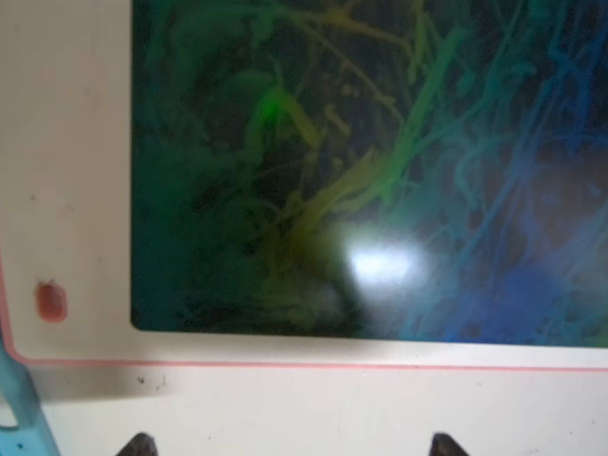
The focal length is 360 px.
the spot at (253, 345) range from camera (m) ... 0.11
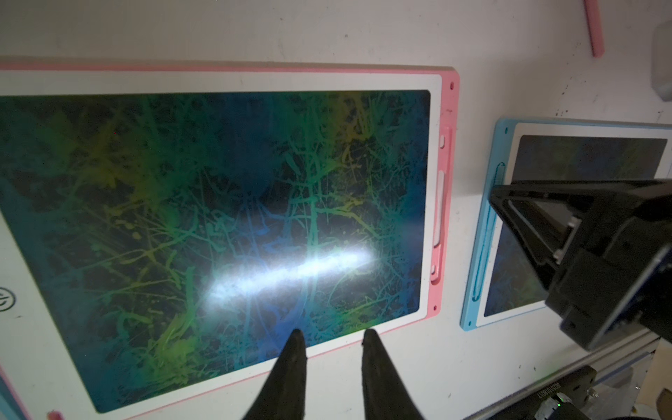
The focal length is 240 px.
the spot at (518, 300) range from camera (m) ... 0.25
